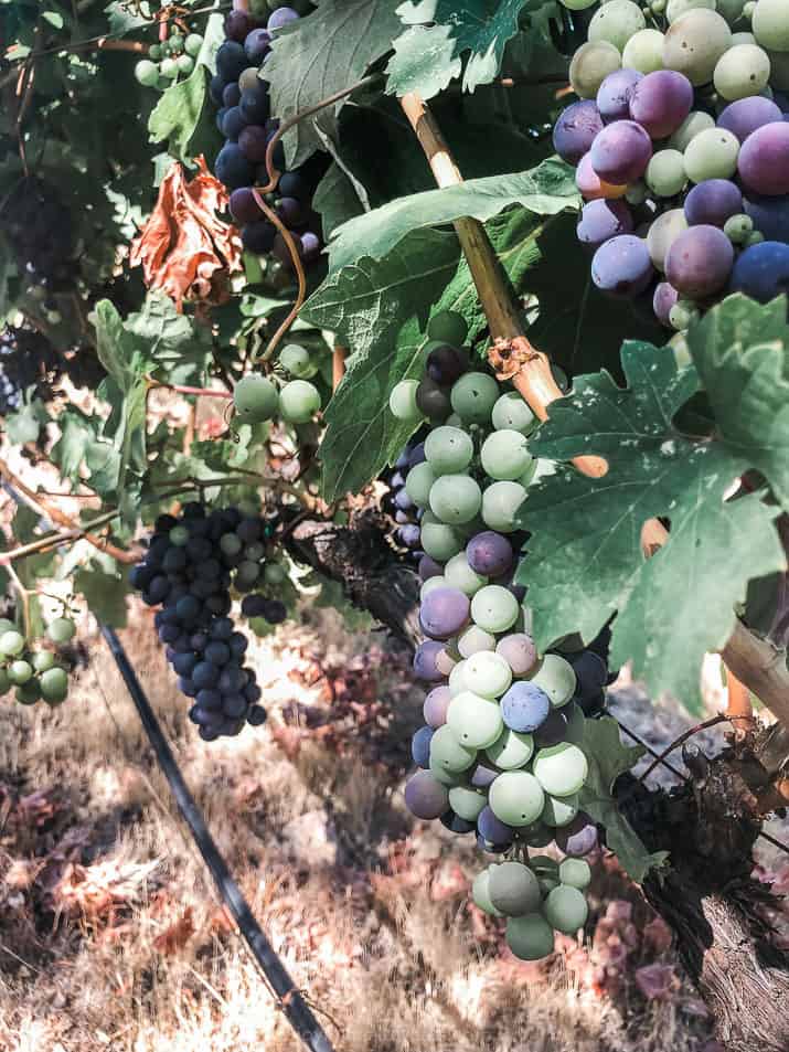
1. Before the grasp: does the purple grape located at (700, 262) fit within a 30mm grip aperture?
yes
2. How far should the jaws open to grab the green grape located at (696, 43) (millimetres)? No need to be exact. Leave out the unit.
15
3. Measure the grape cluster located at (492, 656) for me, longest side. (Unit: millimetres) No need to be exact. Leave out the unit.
168
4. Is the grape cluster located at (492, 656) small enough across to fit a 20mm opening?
no
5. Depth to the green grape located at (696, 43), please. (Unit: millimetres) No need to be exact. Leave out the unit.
318
